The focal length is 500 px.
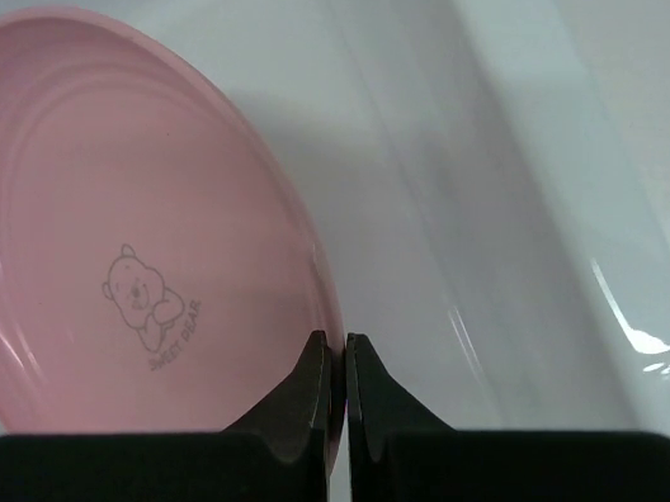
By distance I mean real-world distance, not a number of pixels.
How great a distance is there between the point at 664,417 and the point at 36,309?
0.965 feet

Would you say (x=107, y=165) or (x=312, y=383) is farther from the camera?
(x=107, y=165)

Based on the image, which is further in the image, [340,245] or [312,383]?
[340,245]

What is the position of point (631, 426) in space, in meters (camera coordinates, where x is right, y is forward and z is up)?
(0.151, 0.245, -0.090)

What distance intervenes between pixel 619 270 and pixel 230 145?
0.667 feet

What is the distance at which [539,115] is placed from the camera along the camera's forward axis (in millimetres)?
258

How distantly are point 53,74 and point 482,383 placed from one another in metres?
0.237

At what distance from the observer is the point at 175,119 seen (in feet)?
0.524

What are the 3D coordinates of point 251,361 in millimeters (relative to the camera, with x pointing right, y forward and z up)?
(-28, 169, -38)

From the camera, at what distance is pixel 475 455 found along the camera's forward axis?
3.2 centimetres

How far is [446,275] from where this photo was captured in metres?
0.270

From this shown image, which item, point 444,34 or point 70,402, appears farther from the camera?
point 444,34

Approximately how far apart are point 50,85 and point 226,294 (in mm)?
93

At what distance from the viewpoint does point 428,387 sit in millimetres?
273

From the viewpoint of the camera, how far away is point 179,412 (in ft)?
0.604

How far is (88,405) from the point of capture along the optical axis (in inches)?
7.89

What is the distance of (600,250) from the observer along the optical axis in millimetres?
250

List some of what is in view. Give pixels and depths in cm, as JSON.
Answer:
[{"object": "pink plate", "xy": [124, 238], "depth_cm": 17.7}, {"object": "white plastic bin", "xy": [504, 148], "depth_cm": 26.3}]
